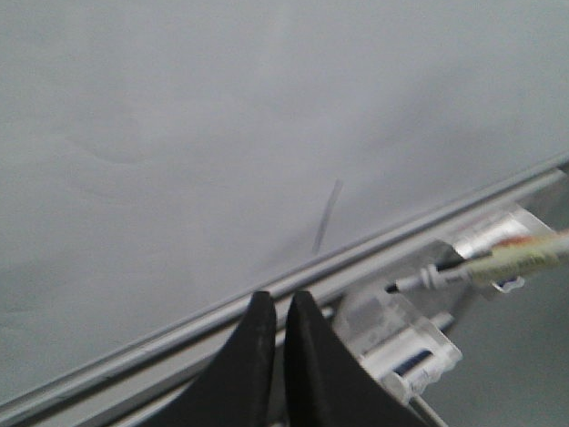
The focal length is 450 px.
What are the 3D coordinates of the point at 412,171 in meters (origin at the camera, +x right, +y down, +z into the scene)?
(0.105, -0.034, 0.367)

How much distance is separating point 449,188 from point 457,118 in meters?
0.102

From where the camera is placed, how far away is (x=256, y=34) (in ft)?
0.617

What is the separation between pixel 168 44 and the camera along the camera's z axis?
0.167m

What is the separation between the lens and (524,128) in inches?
18.01

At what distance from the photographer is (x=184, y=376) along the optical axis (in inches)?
13.84

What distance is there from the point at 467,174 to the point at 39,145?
392 millimetres

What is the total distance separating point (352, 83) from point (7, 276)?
19.2 centimetres

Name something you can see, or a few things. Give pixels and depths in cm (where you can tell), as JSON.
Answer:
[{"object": "stroke", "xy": [326, 219], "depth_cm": 33.2}, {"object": "clear plastic holder", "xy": [402, 346]}, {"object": "marker", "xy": [502, 260]}]

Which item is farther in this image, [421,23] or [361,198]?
[361,198]

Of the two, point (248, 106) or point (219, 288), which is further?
point (219, 288)

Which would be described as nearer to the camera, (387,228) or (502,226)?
(387,228)

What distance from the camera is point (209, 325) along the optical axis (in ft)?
1.043

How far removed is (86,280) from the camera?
0.727 feet

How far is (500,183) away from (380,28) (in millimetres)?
360

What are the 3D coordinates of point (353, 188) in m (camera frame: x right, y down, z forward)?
(0.050, -0.019, 0.325)

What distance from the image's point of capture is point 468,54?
0.985ft

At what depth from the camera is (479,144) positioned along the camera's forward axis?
414 millimetres
